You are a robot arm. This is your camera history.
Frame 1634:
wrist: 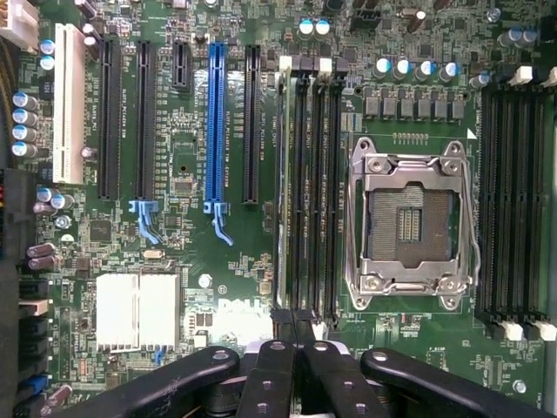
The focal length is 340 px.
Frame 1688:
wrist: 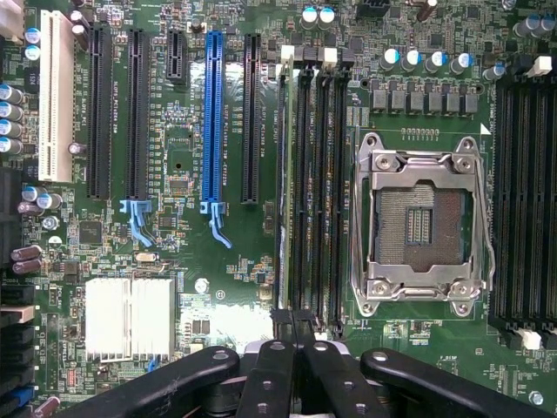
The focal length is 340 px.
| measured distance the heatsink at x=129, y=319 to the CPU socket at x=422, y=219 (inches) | 6.7 |
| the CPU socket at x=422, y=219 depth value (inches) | 7.6 |
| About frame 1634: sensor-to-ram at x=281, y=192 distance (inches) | 8.0 |
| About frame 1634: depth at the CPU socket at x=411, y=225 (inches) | 8.1 |
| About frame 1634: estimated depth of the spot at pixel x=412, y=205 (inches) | 8.1 |
